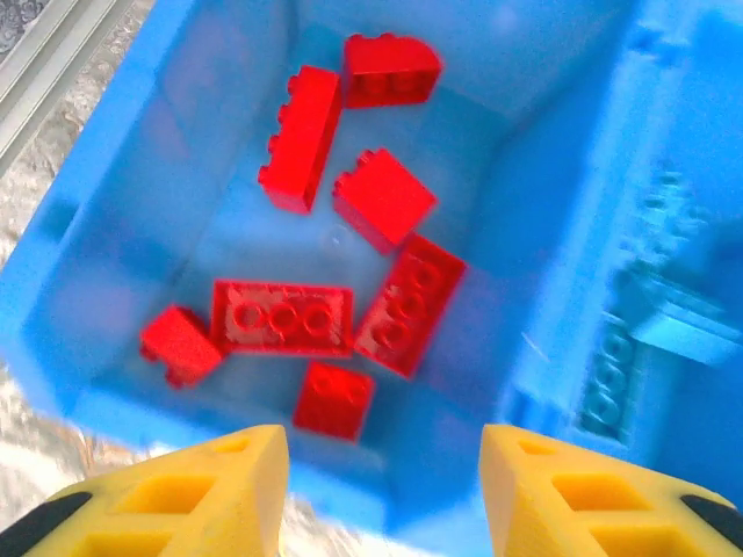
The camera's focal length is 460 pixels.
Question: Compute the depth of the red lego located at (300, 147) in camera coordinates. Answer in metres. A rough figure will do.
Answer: 0.22 m or so.

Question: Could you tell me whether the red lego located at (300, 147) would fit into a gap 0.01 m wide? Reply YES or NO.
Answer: NO

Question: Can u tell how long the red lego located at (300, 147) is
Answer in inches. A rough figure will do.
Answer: Estimated 3 in.

